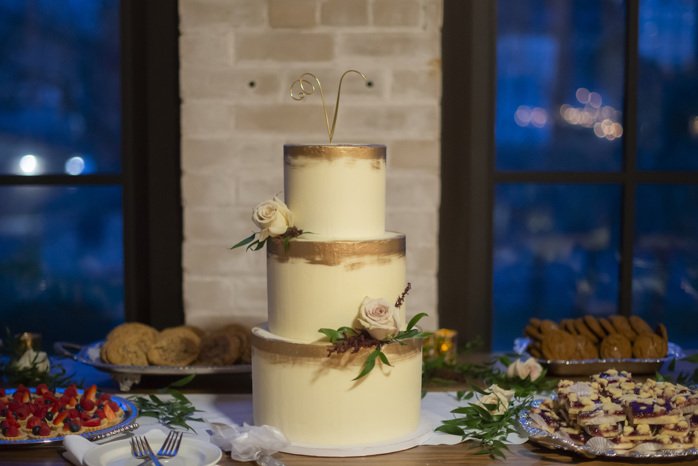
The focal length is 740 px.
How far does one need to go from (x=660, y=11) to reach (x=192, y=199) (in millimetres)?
1566

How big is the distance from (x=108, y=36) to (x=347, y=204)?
136 centimetres

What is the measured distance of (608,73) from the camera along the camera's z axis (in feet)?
7.77

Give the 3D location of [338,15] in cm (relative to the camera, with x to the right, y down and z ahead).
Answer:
(-3, -60, 206)

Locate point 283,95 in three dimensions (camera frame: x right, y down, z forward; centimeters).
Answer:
(-18, -38, 206)

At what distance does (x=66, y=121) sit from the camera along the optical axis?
234 cm

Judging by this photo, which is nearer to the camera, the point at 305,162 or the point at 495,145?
the point at 305,162

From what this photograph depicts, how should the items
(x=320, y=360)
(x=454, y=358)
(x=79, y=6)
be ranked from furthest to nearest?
(x=79, y=6), (x=454, y=358), (x=320, y=360)

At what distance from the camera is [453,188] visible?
2253 millimetres

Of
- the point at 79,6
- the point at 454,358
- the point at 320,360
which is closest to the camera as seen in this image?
the point at 320,360

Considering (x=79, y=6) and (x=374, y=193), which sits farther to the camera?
(x=79, y=6)

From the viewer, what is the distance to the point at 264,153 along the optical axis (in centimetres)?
208

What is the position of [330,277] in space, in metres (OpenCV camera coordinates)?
(-0.03, 0.08, 1.31)

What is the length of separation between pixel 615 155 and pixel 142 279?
1535 millimetres

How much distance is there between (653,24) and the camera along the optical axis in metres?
2.36

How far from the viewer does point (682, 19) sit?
7.80ft

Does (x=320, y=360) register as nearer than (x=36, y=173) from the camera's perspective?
Yes

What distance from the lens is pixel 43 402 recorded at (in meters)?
1.43

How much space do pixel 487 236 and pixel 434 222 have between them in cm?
27

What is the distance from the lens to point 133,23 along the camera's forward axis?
219 cm

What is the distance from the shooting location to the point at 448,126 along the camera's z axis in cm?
224

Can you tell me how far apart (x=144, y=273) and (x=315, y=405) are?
1.15m

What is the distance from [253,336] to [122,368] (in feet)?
1.63
